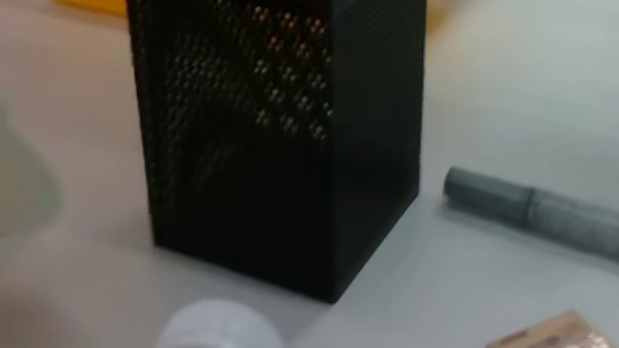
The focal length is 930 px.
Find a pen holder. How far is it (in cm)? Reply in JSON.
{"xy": [276, 6], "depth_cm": 26.4}
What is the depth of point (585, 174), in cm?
37.7
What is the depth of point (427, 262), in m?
0.324
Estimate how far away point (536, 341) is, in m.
0.273
